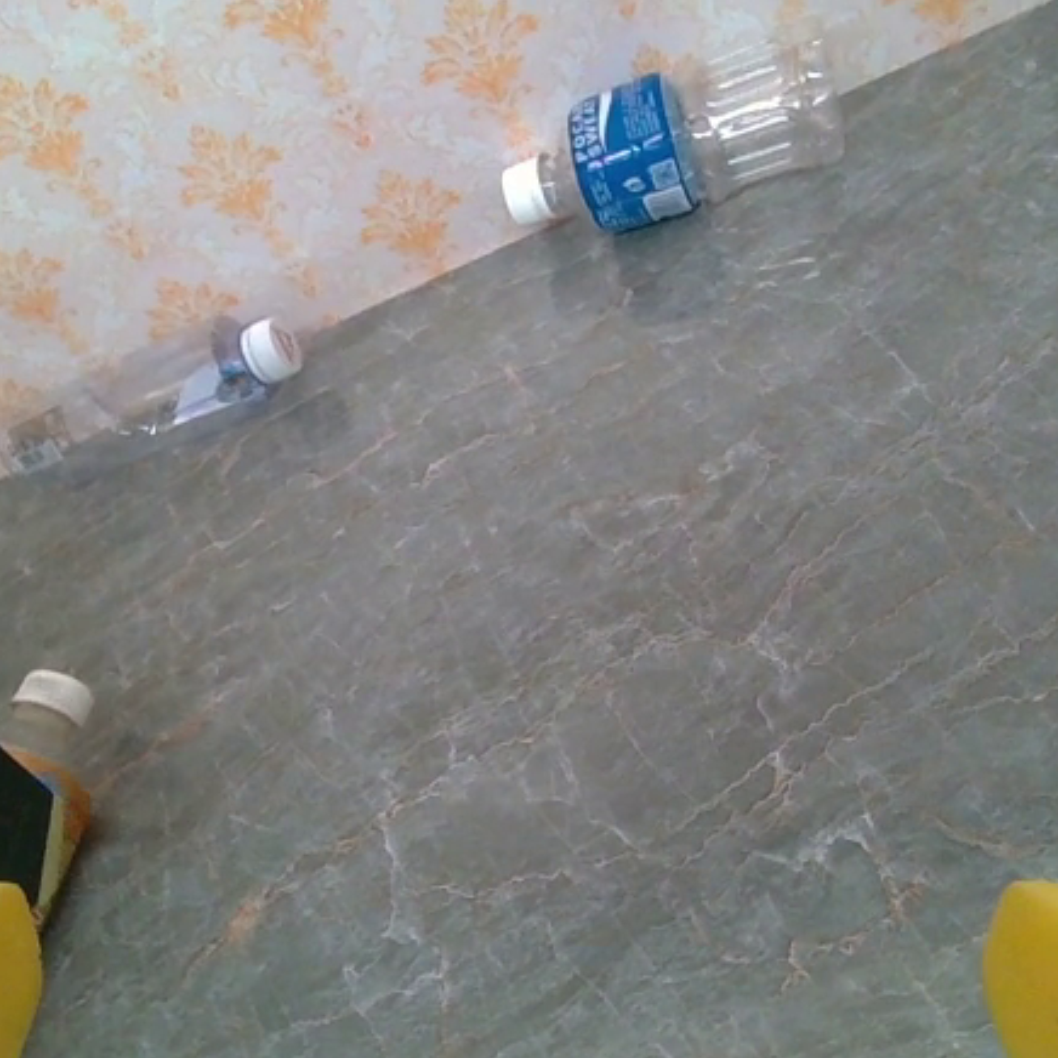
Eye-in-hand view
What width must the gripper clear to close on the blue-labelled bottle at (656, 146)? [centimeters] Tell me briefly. The breadth of the blue-labelled bottle at (656, 146) is about 6.3 cm.
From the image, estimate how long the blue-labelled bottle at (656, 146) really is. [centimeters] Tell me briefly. Measured end to end, the blue-labelled bottle at (656, 146) is approximately 15.9 cm.
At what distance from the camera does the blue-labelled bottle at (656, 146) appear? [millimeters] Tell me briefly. The blue-labelled bottle at (656, 146) appears at a camera distance of 432 mm.
